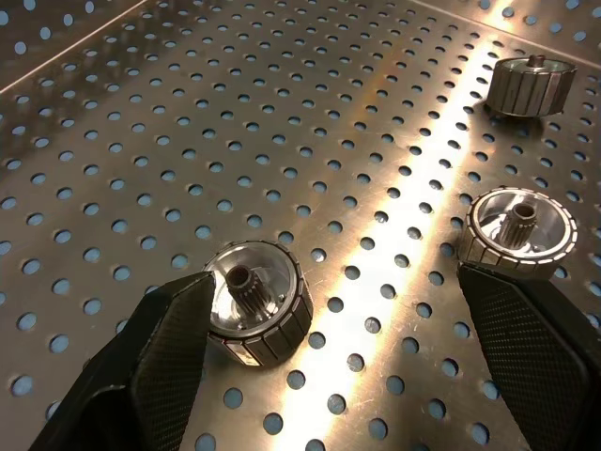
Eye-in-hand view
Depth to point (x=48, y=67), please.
Approx. 21.2 centimetres
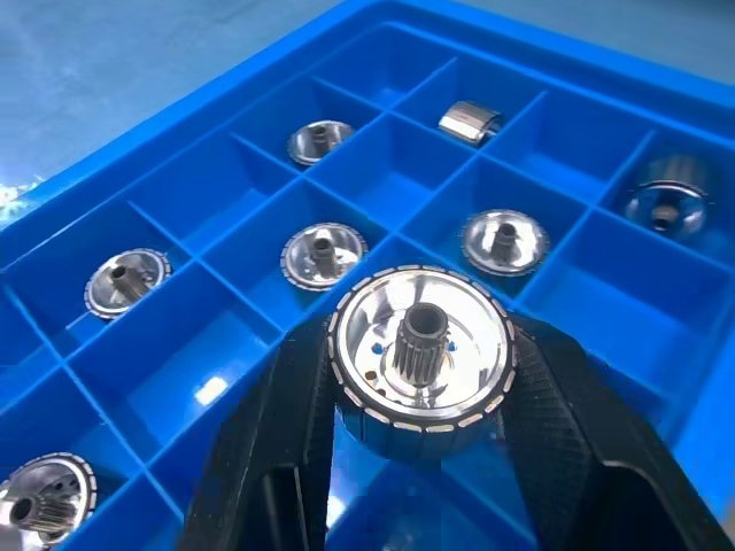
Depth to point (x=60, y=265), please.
Approx. 16.9 centimetres
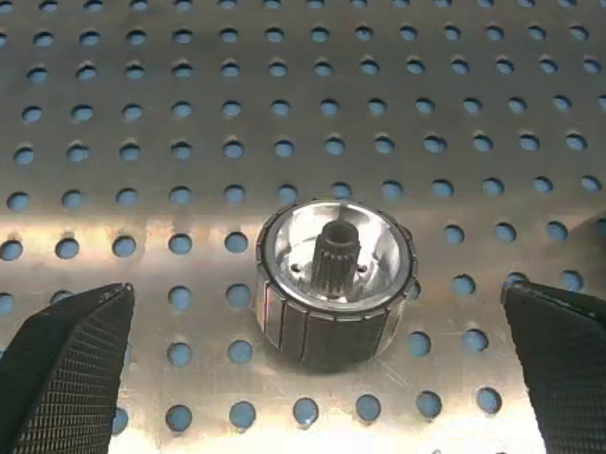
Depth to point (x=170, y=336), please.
Approx. 17.4 centimetres
